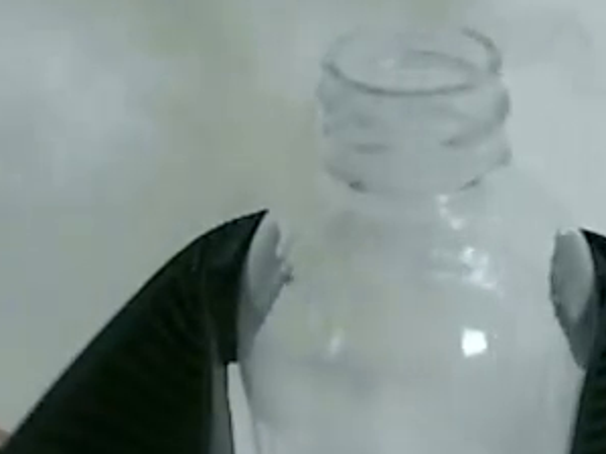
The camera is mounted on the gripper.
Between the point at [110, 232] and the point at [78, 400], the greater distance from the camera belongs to the point at [110, 232].
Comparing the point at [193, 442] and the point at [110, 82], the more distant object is the point at [110, 82].
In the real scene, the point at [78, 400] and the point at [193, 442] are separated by 1.4 cm, point to point.
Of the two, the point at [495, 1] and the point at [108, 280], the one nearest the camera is the point at [495, 1].
